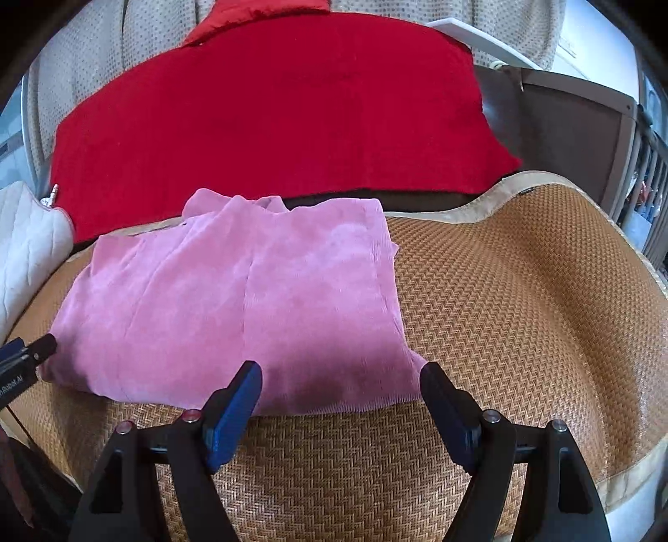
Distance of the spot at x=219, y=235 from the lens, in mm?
239
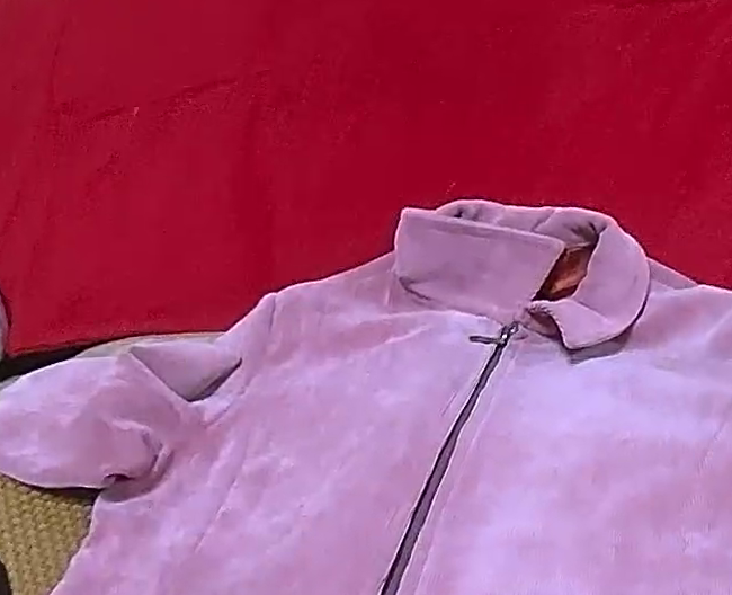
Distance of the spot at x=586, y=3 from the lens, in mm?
567
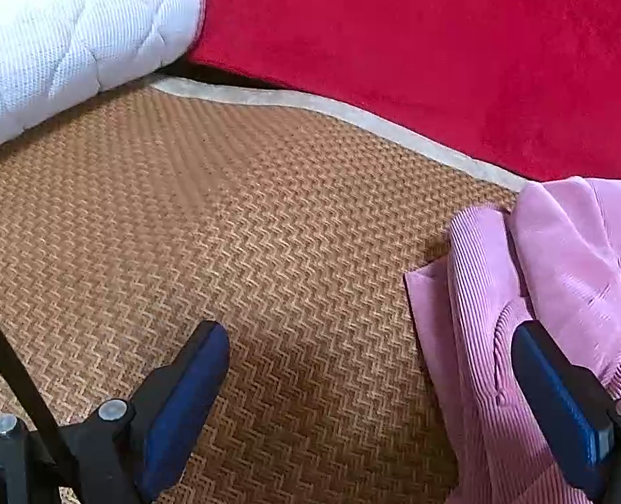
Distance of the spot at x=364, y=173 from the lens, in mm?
325
